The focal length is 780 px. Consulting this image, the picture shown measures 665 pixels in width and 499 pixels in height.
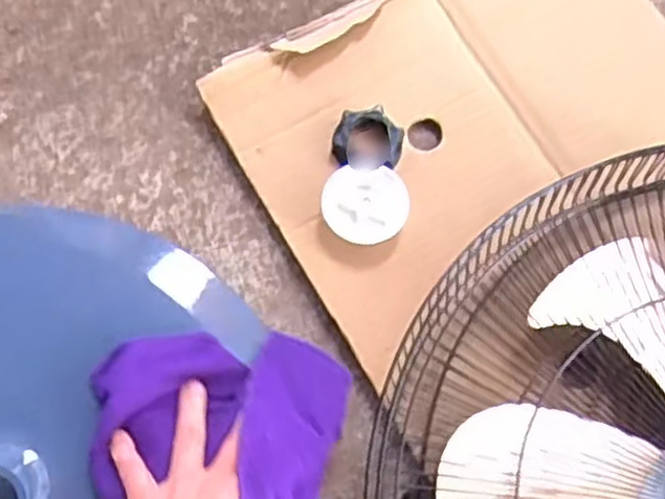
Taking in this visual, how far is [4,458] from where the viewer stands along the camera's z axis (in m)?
0.515

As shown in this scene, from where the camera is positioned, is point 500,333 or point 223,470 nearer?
point 223,470

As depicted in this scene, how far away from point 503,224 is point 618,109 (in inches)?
6.33

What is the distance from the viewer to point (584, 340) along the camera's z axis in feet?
1.769

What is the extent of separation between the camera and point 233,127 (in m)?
0.611

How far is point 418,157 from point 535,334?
0.539 feet

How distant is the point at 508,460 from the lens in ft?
1.683

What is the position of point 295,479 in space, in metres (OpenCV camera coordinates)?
(-0.023, 0.143, 0.479)

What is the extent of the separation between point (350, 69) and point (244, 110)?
9.1 cm

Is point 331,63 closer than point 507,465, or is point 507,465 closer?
point 507,465

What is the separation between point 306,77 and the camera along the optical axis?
626mm

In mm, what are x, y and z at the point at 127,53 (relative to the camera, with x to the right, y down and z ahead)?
(-170, -162, 653)

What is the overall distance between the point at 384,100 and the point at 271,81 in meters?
0.091

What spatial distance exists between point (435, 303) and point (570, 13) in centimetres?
27.0

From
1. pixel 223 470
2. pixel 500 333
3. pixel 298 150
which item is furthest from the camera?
pixel 298 150

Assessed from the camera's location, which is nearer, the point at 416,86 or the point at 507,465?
the point at 507,465

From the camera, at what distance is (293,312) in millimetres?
593

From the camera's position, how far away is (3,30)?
0.656 meters

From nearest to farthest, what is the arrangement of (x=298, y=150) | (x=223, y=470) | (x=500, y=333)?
(x=223, y=470) → (x=500, y=333) → (x=298, y=150)

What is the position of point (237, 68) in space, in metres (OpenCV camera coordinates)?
(-0.075, -0.143, 0.622)

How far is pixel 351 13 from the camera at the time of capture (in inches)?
24.92

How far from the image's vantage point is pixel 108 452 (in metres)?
0.501

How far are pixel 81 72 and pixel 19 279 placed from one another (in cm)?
19.5
